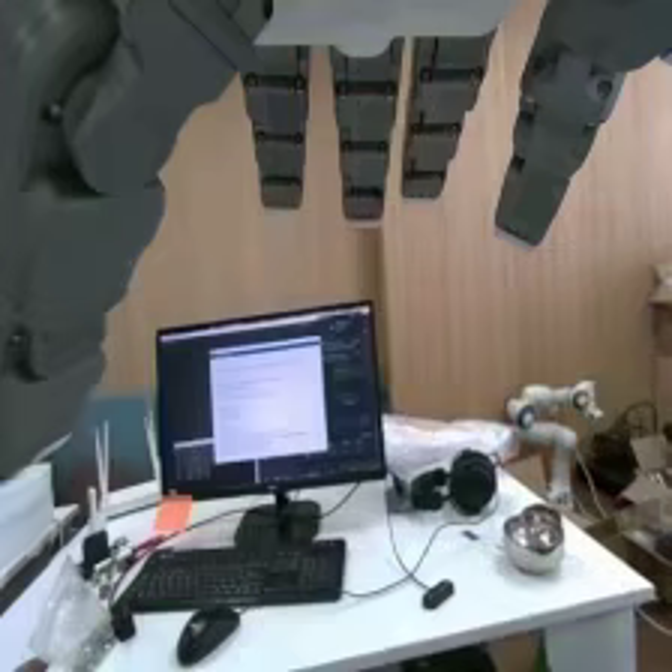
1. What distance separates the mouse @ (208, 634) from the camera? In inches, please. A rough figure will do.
26
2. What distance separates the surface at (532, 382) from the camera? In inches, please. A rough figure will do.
109
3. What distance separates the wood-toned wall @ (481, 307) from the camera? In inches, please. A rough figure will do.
107
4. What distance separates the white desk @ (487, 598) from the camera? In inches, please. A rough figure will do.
28
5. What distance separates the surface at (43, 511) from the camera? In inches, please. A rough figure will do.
45
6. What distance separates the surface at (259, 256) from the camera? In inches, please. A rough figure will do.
104
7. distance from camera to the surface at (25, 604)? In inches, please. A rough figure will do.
34
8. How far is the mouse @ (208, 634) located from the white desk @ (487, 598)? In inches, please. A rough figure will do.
19
